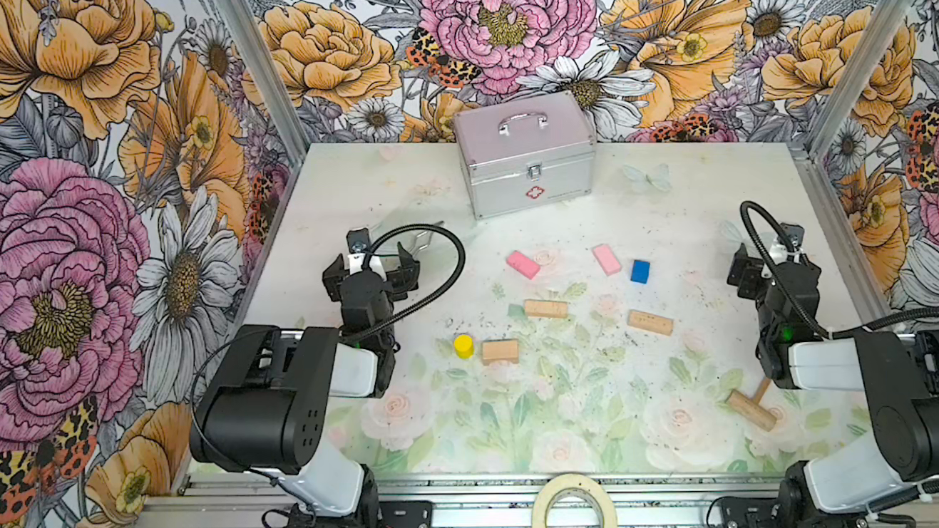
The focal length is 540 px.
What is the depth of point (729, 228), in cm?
109.8
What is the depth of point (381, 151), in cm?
123.2
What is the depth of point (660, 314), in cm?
97.1
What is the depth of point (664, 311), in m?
0.980
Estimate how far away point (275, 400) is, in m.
0.469
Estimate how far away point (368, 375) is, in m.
0.674
